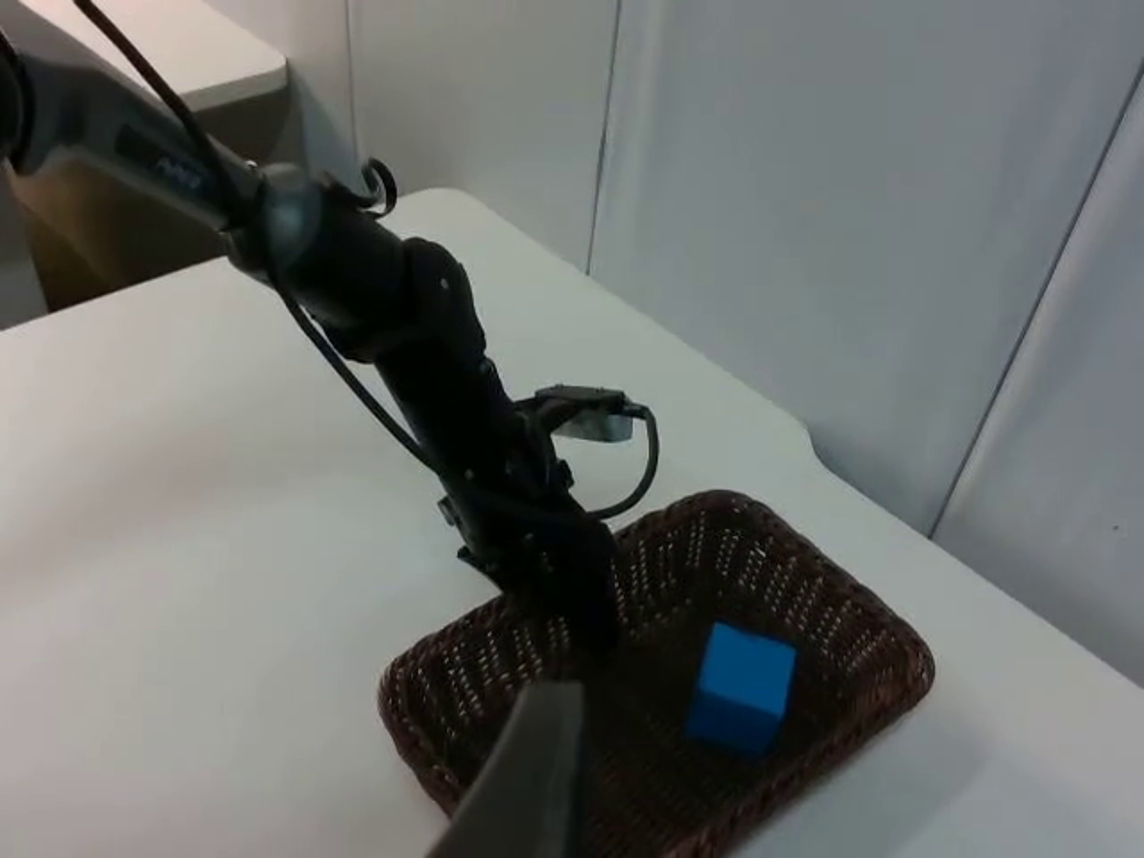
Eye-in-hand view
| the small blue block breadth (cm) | 5.0 |
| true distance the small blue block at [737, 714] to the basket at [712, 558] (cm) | 14.3 |
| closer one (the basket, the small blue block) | small blue block |
